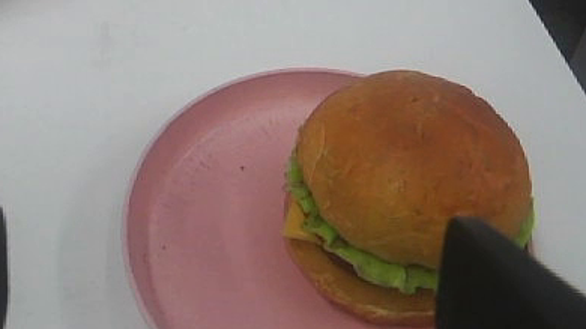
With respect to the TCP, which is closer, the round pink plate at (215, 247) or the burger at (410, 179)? The burger.
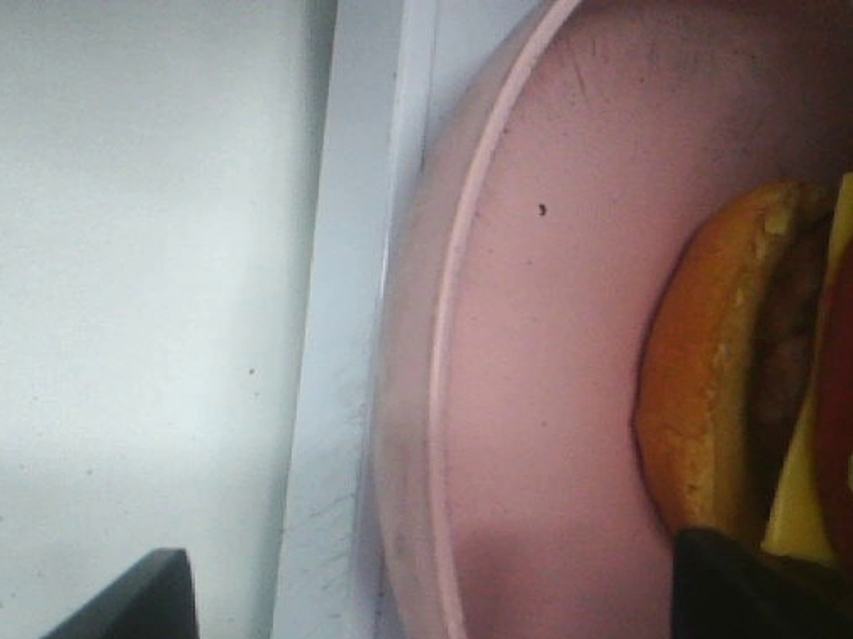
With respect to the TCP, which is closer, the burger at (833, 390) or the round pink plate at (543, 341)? The round pink plate.
